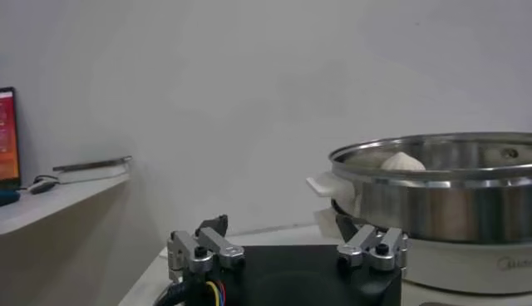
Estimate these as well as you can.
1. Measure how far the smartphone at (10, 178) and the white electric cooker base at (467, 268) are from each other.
Around 35.4 in.
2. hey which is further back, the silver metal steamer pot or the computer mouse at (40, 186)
The computer mouse.
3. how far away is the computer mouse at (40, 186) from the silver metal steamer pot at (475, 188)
Around 29.1 in.
